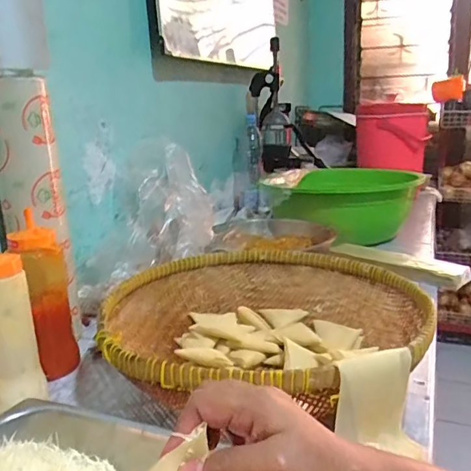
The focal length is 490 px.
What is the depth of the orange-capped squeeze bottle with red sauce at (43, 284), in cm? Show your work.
Edges: (25, 209), (71, 372)
Real size ~ 23.8 cm
Size in pixels = sqrt((71 - 25)**2 + (372 - 209)**2) = 169 px
Depth = focal length * real size / size in pixels = 490 * 23.8 / 169 = 69.0 cm
